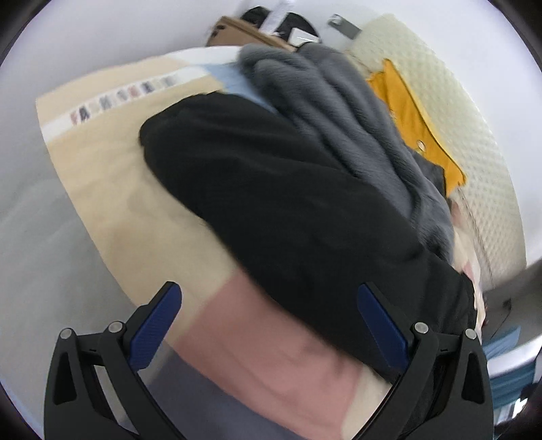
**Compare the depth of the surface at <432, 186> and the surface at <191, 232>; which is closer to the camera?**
the surface at <191, 232>

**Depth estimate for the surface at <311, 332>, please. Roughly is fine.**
16 centimeters

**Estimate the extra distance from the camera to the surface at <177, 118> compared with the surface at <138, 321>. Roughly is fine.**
8 centimeters

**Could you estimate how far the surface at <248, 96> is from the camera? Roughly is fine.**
27 centimeters

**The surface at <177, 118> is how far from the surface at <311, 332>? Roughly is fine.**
21 centimeters

